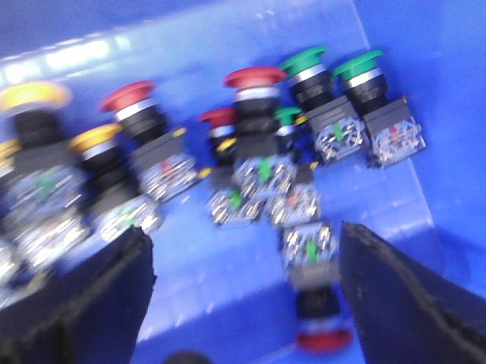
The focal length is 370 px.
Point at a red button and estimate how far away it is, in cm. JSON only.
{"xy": [134, 92], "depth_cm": 23.7}
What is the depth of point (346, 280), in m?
0.111
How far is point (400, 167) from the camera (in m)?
0.284
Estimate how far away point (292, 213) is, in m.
0.246
